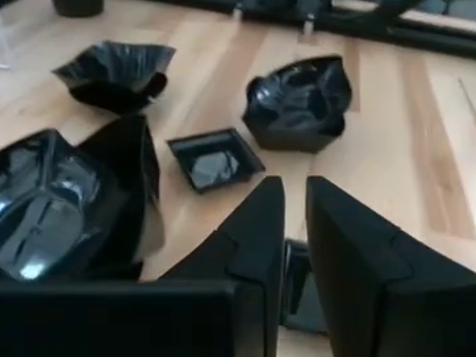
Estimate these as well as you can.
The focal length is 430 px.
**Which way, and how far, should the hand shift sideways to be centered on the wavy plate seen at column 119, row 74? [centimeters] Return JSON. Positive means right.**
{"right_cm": -14.1}

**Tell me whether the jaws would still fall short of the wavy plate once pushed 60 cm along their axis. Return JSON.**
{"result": false}

